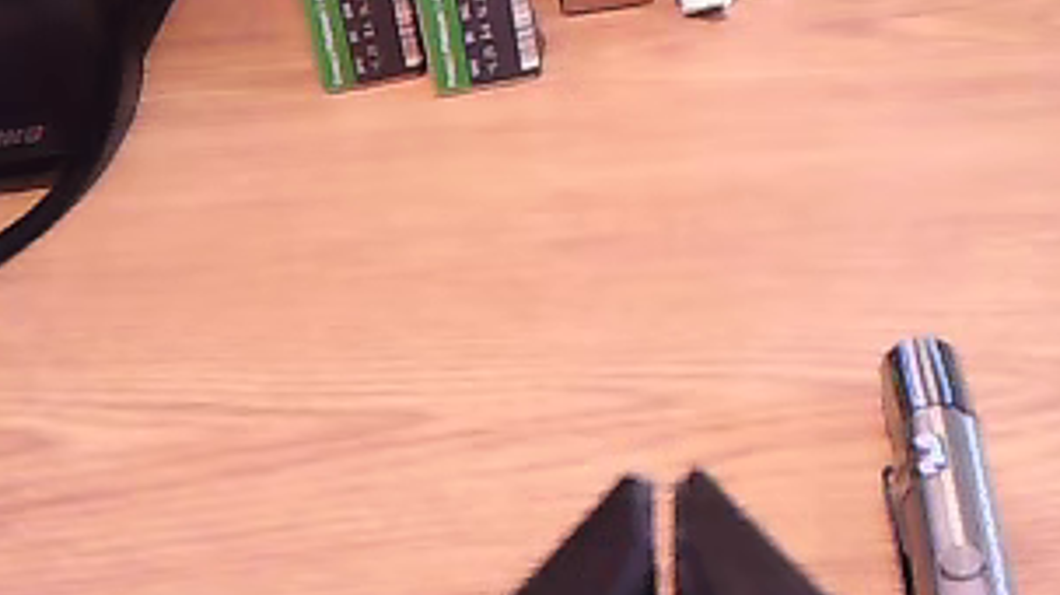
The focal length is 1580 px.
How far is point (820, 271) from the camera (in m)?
0.376
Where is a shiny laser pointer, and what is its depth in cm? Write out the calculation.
Position in the image: (960, 544)
Opposite edges: (903, 575), (1006, 553)
Apparent span = √((1006 - 903)² + (575 - 553)²) = 105 px
Actual span ≈ 1.9 cm
Distance = focal length · actual span / apparent span = 1580 · 1.9 / 105 = 28.6 cm
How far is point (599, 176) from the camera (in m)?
0.422
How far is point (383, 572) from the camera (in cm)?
30.9
